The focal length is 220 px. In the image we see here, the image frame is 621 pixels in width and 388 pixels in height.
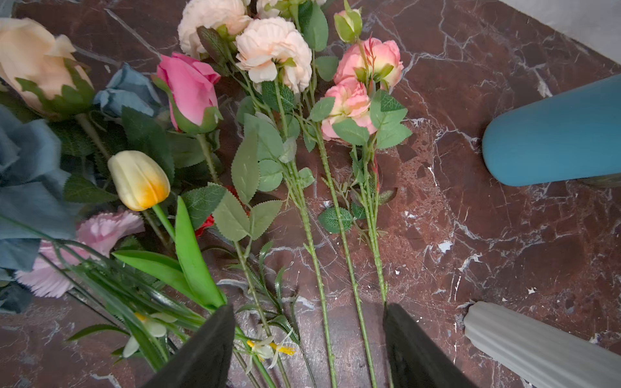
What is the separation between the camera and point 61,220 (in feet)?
0.444

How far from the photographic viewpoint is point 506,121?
0.938 feet

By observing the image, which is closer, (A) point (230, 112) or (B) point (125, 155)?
(B) point (125, 155)

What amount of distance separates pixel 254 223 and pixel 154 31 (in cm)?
23.4

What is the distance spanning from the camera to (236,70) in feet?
0.772

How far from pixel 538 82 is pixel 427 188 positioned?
26.4 centimetres

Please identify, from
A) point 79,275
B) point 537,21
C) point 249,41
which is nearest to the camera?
point 79,275

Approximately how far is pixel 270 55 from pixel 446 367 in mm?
238

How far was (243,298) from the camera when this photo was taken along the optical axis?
0.807 ft

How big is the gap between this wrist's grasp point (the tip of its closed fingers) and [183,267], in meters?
0.136

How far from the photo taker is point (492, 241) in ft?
1.025

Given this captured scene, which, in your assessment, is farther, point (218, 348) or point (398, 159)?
point (398, 159)

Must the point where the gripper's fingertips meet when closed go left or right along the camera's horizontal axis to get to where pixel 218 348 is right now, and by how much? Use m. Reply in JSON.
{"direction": "left", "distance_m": 0.034}

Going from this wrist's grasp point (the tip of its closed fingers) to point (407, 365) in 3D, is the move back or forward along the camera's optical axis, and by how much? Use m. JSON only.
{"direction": "back", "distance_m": 0.021}

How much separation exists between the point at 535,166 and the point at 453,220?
105 millimetres

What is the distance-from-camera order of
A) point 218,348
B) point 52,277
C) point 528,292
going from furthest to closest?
point 528,292 > point 52,277 > point 218,348

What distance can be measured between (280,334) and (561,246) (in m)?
0.439

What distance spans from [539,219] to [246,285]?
436mm

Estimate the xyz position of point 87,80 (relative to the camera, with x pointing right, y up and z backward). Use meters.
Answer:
(-0.171, 0.081, -0.167)

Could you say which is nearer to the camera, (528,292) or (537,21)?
(528,292)

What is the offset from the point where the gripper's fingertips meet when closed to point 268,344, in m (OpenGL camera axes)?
(-0.039, -0.084, -0.111)

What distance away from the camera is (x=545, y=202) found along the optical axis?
33.4 centimetres

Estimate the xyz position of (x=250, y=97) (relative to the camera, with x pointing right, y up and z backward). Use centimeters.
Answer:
(-6.4, 9.8, -23.9)

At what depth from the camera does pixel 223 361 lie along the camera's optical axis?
0.275 feet

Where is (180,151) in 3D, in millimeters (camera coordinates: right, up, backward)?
(-119, 36, -201)

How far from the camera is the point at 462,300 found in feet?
0.976

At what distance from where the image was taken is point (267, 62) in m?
0.215
